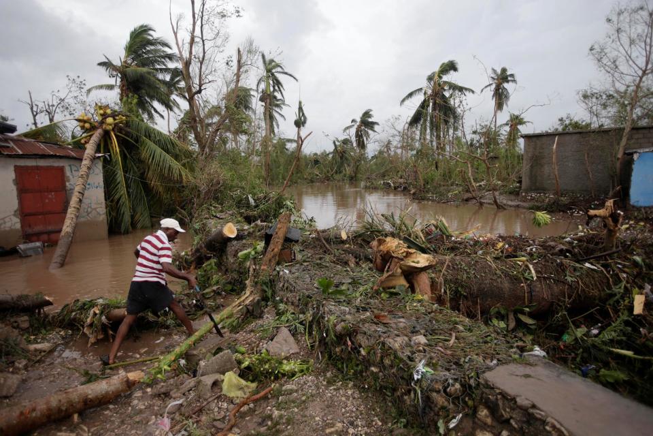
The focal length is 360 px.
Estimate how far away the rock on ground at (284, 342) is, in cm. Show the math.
Opposite edges: (280, 327), (297, 353)
Physical span ≈ 29.4 cm
Span in the image = √((297 - 280)² + (353 - 327)²) = 31 px
Depth = focal length × physical span / span in the image = 360 × 29.4 / 31 = 341.4 cm
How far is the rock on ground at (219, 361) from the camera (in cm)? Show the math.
Opposite edges: (196, 373), (234, 358)
Physical span ≈ 35.2 cm
Span in the image = √((234 - 196)² + (373 - 358)²) = 41 px
Depth = focal length × physical span / span in the image = 360 × 35.2 / 41 = 309.1 cm
